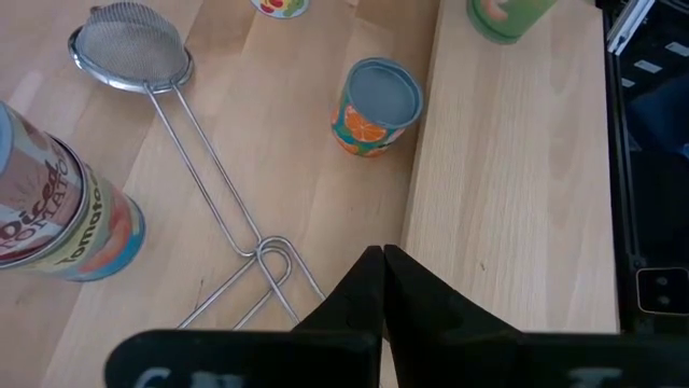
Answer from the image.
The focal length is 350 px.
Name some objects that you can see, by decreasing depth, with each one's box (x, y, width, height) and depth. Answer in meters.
black plastic crate: [620, 0, 69, 99]; 0.557 m
wooden board: [0, 0, 438, 388]; 0.312 m
wooden board: [403, 0, 215, 332]; 0.294 m
tomato soup can: [332, 58, 91, 99]; 0.276 m
metal mesh strainer: [69, 2, 256, 326]; 0.254 m
tomato soup can: [0, 138, 145, 143]; 0.195 m
tomato soup can: [0, 102, 83, 160]; 0.135 m

